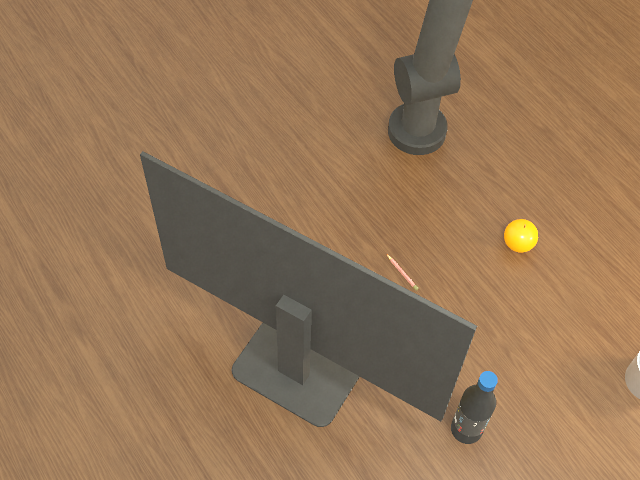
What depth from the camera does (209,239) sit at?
156.2 cm

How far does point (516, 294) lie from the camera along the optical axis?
74.60 inches

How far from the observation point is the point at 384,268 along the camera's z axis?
1920mm

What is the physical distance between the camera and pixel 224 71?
7.186 feet

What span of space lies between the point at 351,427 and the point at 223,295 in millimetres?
342

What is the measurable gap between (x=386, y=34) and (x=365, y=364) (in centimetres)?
97.2

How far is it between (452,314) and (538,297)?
2.041 feet

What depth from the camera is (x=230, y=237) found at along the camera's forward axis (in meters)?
1.51

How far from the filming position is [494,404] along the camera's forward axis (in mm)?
1611

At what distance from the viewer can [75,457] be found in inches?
66.83

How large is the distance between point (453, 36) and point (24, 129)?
979 mm

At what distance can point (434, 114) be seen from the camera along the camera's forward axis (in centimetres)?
200.7

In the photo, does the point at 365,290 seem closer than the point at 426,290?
Yes

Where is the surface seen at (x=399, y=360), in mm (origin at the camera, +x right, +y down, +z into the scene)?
(130, 196, 1522)

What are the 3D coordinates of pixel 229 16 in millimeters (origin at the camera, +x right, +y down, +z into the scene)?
(-221, -546, 2284)

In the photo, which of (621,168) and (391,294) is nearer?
(391,294)

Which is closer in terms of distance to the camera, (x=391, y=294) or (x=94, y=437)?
(x=391, y=294)

